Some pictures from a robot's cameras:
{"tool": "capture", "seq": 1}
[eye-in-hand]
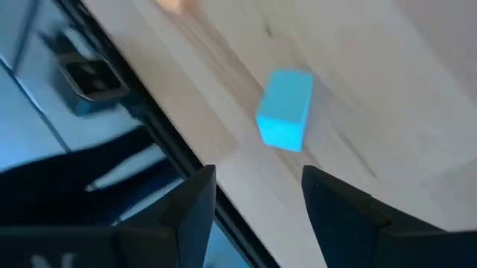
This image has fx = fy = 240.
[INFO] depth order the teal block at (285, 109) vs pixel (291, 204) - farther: pixel (291, 204)
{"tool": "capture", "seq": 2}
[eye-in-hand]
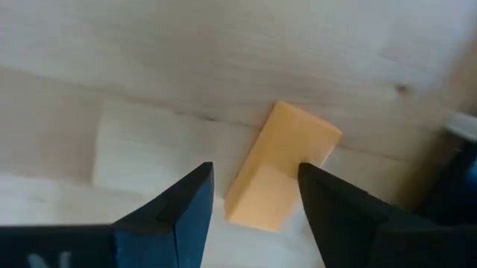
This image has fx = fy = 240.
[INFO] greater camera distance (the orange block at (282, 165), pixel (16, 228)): the orange block at (282, 165)
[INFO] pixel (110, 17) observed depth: 0.088 m
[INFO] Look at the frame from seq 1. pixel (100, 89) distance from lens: 0.208 m
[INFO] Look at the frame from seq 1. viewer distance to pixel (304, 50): 0.163 m
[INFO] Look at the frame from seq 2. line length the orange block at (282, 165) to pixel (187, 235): 0.059 m
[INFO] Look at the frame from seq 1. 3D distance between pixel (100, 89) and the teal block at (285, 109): 0.161 m
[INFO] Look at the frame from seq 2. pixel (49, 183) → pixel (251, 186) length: 0.096 m
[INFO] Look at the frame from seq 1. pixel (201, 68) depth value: 0.203 m
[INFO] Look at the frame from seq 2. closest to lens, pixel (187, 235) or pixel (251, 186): pixel (187, 235)
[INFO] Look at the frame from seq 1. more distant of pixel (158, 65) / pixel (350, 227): pixel (158, 65)
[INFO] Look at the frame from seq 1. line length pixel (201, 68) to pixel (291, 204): 0.139 m
